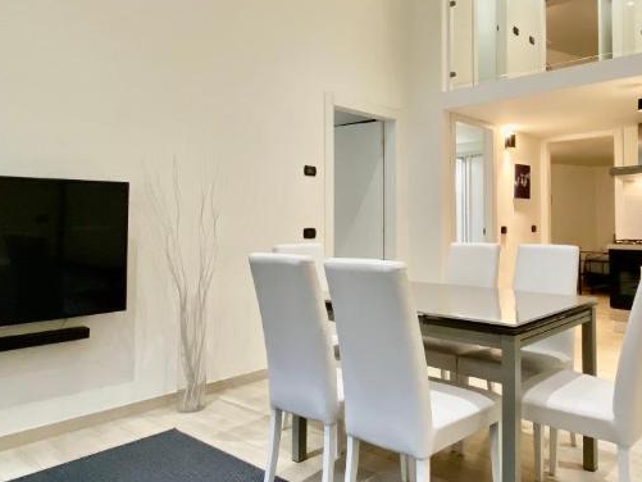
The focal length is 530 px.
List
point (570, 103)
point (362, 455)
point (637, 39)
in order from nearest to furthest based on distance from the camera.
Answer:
point (362, 455) → point (637, 39) → point (570, 103)

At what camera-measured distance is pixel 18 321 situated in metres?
3.14

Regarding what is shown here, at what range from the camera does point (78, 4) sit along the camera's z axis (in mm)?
3339

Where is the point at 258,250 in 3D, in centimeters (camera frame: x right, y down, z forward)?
(-44, 5, 429)

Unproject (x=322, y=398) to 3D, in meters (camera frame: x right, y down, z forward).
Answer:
(0.03, 0.61, 2.20)

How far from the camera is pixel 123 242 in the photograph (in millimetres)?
3459

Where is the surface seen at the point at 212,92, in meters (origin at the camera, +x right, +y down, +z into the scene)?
(-0.74, -1.08, 3.93)

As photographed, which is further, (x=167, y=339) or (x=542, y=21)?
(x=542, y=21)

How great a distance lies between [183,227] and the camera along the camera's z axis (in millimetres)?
3846

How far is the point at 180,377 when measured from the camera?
12.6 feet

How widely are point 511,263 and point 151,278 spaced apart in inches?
166

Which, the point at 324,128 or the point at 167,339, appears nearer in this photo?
the point at 167,339

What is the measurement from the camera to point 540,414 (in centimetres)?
200

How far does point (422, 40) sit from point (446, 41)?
0.28 m

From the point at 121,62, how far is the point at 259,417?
7.75 feet

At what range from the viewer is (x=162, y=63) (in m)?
3.68

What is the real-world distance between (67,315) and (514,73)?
12.7 ft

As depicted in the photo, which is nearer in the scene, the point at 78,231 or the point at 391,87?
the point at 78,231

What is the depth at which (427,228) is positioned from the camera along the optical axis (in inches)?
208

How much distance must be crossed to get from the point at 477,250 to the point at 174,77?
232cm

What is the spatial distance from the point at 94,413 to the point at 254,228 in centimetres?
153

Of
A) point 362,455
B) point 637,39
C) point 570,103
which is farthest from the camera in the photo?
point 570,103

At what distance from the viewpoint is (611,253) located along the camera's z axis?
6.44 meters
